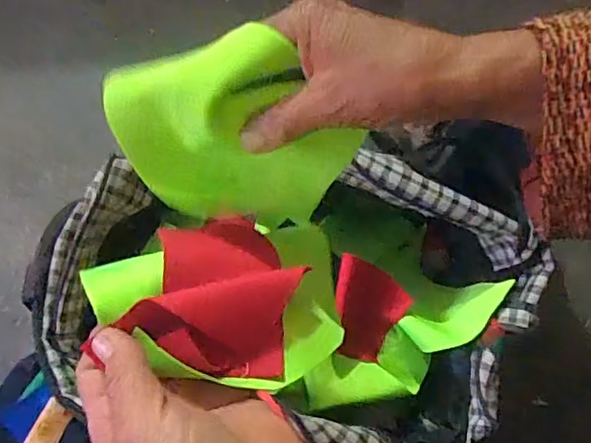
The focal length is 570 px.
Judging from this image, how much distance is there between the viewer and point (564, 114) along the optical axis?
26.2cm

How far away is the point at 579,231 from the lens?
318mm

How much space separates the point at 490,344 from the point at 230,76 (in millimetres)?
374

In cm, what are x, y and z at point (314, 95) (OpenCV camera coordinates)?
(0.9, -6.0, 27.3)

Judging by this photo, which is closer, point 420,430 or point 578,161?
point 578,161

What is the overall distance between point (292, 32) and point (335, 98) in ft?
0.126

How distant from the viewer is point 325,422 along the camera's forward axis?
1.611ft

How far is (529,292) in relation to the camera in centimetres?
53.9

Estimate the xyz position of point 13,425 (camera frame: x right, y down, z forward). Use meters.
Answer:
(-0.301, 0.218, 0.611)

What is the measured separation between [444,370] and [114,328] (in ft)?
1.417

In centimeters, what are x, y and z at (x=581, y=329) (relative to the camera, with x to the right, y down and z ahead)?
(35.0, 13.3, 70.3)

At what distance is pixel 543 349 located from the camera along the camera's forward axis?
0.708 m

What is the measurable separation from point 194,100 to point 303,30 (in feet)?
0.210

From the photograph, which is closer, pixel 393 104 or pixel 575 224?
pixel 393 104

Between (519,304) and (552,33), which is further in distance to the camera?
(519,304)

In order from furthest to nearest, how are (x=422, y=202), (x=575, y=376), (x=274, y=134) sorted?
(x=575, y=376)
(x=422, y=202)
(x=274, y=134)

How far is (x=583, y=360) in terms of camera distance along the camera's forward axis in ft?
2.297

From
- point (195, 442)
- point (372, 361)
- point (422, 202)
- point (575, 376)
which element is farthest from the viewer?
point (575, 376)

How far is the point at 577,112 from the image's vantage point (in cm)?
26.0

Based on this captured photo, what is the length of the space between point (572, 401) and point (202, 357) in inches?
23.37

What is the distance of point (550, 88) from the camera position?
0.849 ft

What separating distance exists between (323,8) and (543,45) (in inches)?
4.02

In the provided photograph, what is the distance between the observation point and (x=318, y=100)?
272mm
